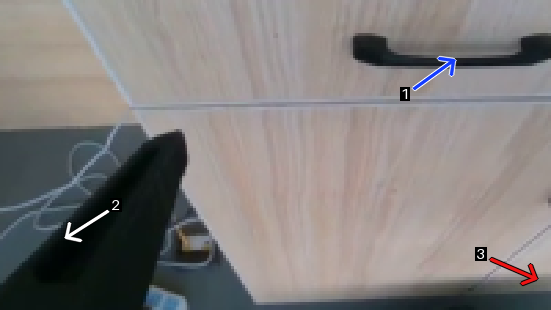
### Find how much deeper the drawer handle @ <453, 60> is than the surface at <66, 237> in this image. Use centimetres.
19.7 cm.

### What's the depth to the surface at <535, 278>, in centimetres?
86.0 cm.

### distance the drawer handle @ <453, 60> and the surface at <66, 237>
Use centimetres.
25.7 cm.

